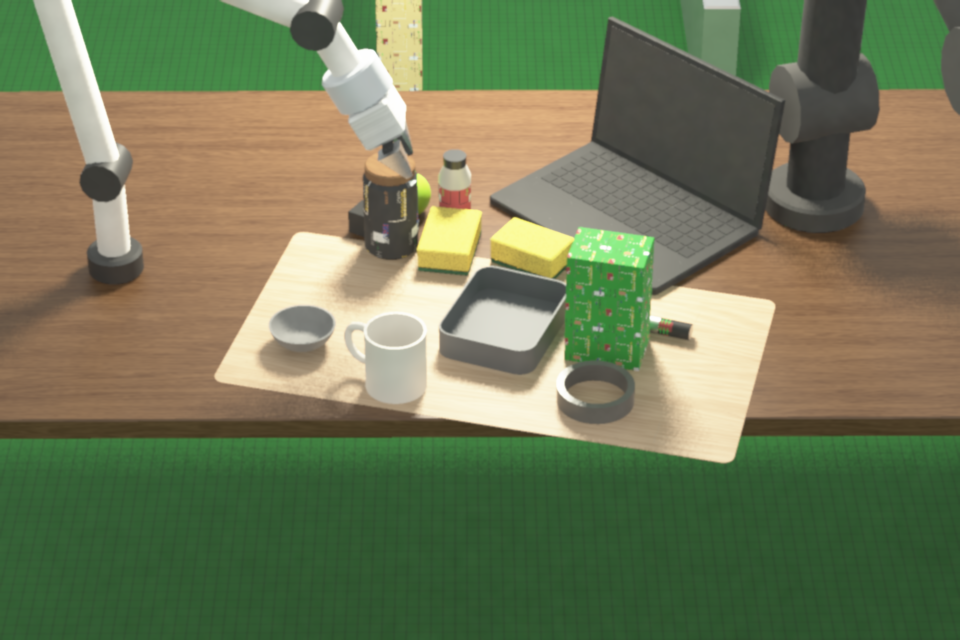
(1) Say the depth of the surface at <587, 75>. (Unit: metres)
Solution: 4.77 m or so.
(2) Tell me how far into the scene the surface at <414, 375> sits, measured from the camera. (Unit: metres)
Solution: Maybe 2.91 m.
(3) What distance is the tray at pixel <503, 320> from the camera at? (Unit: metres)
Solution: It's roughly 3.05 m from the lens.
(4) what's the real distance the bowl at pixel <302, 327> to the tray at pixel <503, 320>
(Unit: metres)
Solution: Roughly 0.25 m.
